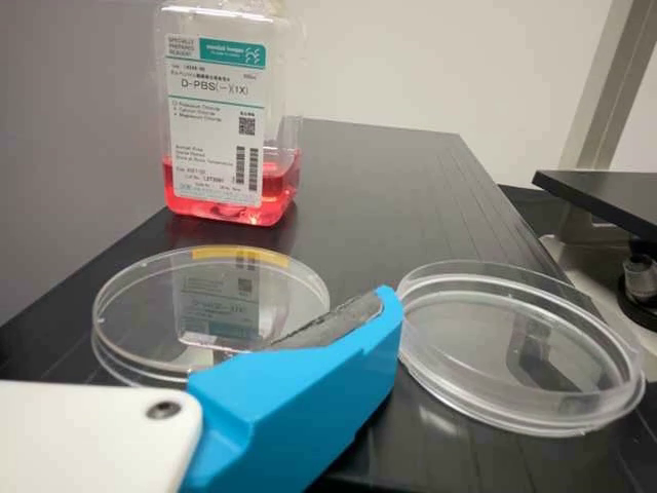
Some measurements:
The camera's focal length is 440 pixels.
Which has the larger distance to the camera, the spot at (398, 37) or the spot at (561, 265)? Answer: spot at (398, 37)
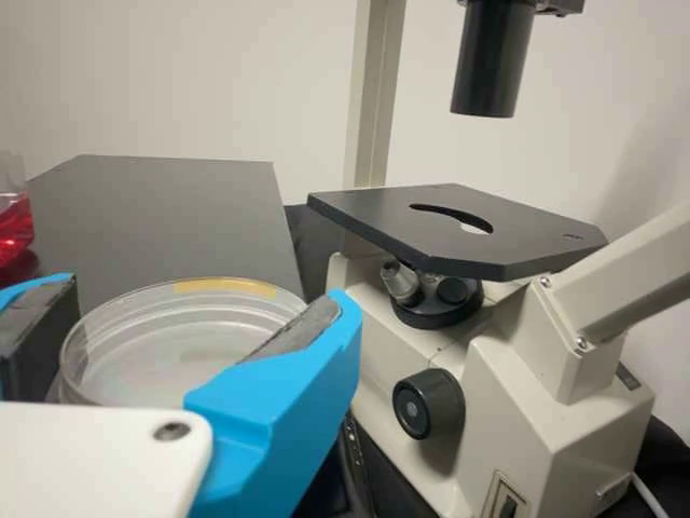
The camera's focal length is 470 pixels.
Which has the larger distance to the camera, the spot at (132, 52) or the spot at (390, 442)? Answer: spot at (132, 52)
